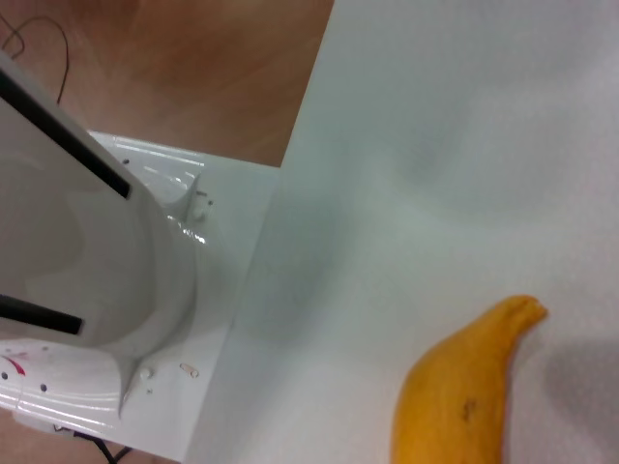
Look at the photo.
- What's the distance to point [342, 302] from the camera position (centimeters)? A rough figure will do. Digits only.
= 24
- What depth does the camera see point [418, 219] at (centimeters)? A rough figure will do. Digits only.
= 24
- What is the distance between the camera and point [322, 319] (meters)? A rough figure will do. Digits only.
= 0.24
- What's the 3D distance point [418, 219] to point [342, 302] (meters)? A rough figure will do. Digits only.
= 0.05
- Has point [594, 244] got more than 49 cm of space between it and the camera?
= no
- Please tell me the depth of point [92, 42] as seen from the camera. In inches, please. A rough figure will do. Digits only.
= 36
